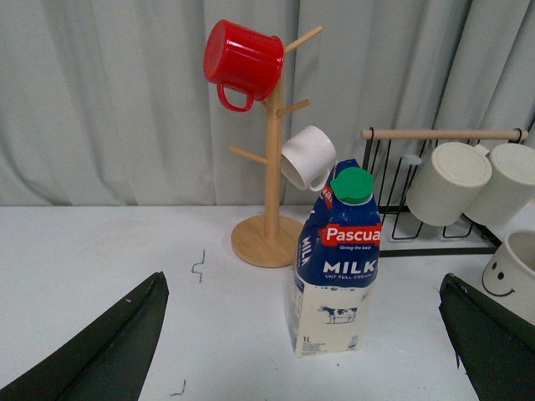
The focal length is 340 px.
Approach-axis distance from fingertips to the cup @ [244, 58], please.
29.7 centimeters more.
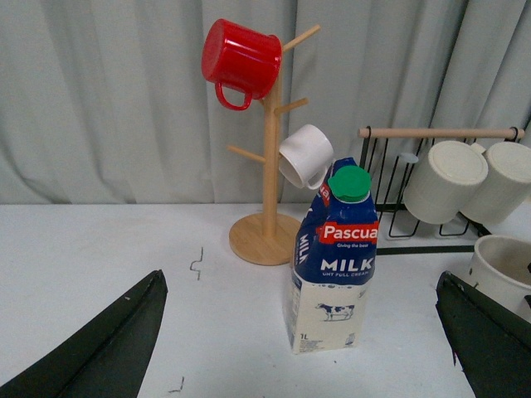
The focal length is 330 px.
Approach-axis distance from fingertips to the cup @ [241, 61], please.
29.6 centimeters more.
